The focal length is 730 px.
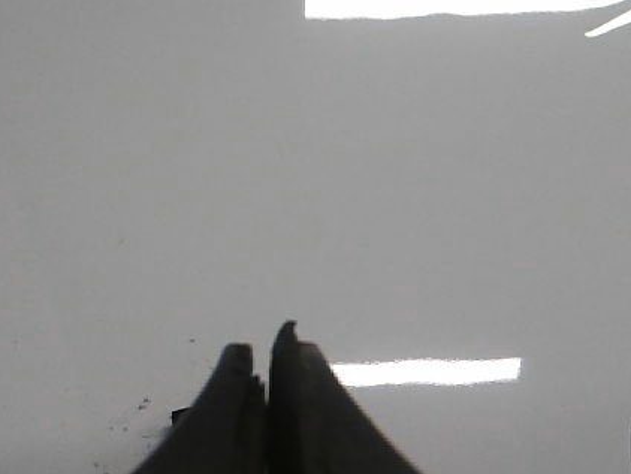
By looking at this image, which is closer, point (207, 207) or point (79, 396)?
point (79, 396)

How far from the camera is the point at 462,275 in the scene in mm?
427

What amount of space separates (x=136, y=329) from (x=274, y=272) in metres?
0.083

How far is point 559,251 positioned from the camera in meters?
0.436

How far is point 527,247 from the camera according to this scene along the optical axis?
434 mm

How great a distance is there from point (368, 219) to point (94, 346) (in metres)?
0.170

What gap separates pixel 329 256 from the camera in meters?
0.422

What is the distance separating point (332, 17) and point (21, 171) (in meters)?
0.207

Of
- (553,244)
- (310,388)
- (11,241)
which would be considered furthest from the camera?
(553,244)

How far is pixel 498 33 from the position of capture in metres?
0.459

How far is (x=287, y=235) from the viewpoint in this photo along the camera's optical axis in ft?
1.384

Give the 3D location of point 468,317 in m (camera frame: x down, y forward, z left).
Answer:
(0.046, 0.422, -0.086)

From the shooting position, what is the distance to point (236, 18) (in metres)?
0.444

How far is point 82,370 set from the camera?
0.392m

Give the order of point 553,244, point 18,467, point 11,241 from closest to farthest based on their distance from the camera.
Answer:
1. point 18,467
2. point 11,241
3. point 553,244

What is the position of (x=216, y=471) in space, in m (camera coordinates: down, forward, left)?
(0.026, 0.081, 0.011)

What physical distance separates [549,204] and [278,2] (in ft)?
0.665

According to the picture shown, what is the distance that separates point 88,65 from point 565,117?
28.8cm

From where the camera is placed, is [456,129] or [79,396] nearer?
[79,396]

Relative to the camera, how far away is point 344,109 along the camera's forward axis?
44.0cm

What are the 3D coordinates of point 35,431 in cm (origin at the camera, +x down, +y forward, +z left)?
(10.2, 38.2, 14.8)

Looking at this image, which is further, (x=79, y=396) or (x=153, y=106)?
(x=153, y=106)

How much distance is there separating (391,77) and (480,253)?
0.119 m
